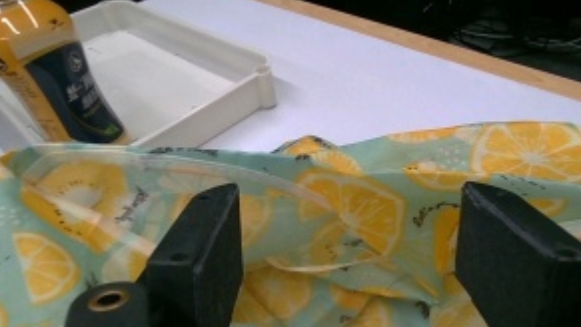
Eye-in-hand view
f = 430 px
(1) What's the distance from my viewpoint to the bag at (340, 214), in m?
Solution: The distance between the lens and the bag at (340, 214) is 0.177 m.
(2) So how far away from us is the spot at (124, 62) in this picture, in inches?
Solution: The spot at (124, 62) lies at roughly 20.4 in from the camera.
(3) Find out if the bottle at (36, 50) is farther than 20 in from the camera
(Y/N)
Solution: N
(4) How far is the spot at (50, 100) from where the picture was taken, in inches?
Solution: The spot at (50, 100) appears at a camera distance of 11.7 in.
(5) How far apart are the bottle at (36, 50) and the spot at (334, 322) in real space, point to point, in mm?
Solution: A straight line from the bottle at (36, 50) to the spot at (334, 322) would be 244 mm long.
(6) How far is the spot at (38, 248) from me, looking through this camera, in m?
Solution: The distance between the lens and the spot at (38, 248) is 0.160 m.
